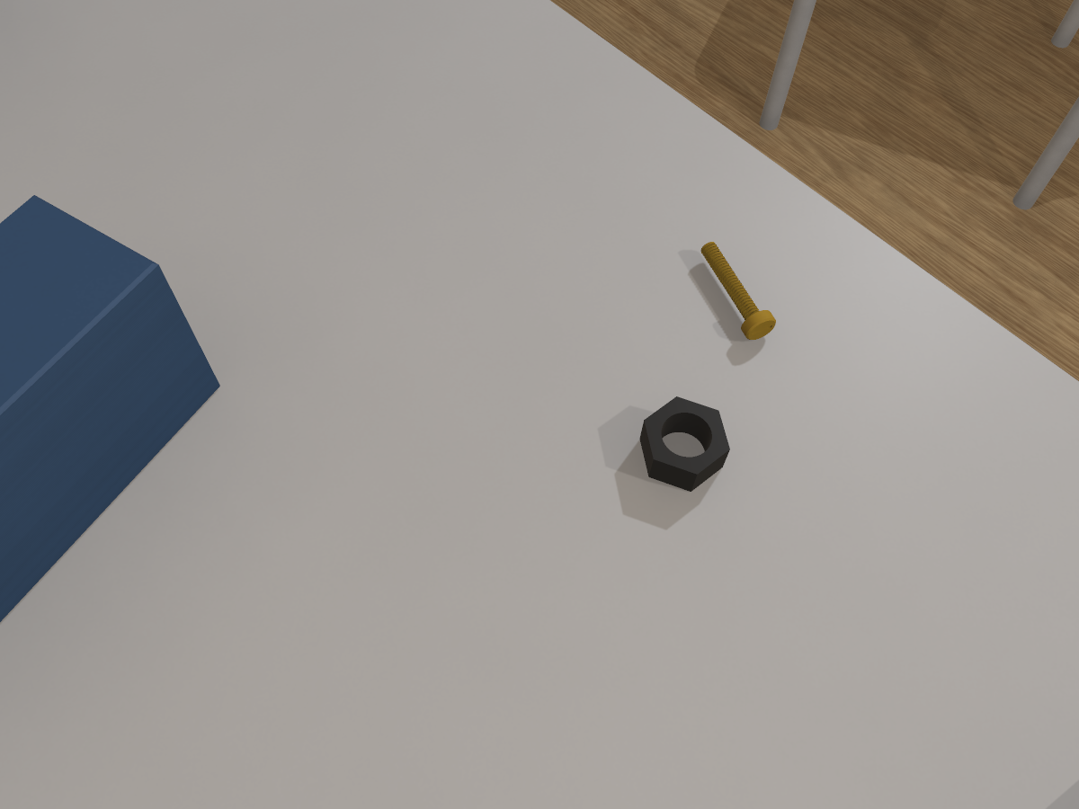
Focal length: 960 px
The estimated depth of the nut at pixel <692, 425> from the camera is 8 inches.
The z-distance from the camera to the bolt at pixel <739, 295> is 9 inches.
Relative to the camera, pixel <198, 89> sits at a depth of 10 inches.
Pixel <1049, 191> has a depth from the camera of 55 inches.
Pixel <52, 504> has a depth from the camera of 7 inches.
